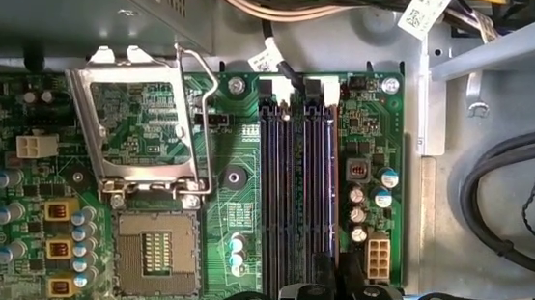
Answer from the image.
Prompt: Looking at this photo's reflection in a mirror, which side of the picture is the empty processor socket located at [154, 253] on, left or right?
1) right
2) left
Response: 1)

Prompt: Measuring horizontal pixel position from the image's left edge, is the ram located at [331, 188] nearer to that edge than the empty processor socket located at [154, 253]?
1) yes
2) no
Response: 2)

